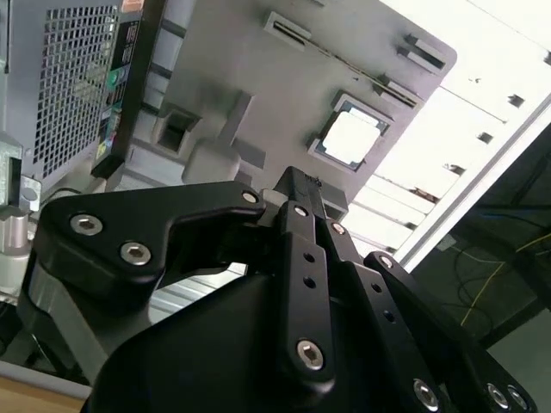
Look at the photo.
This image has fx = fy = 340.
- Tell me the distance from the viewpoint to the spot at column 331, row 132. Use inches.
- 12.4 in
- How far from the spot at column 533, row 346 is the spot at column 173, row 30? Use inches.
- 77.3 in
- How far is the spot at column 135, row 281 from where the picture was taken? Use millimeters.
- 68 mm
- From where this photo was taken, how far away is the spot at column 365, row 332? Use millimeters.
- 83 mm
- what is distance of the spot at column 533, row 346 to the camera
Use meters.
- 1.547 m
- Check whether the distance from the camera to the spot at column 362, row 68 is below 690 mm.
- Yes
